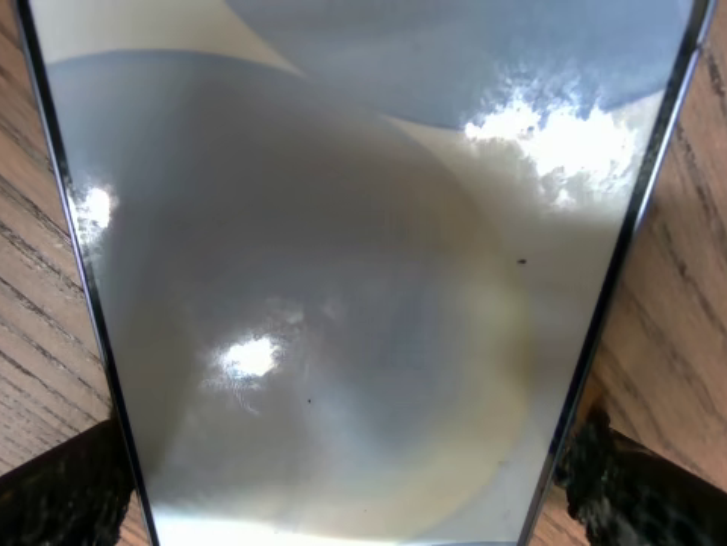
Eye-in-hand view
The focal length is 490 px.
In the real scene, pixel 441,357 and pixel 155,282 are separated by 0.048m, point to point.
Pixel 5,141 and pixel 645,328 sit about 0.103m from each other.
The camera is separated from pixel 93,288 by 0.079m.
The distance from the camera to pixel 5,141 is 0.069m.
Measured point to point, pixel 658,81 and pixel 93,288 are 0.087m apart.
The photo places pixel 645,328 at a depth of 0.082m.
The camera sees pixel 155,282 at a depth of 0.077m.
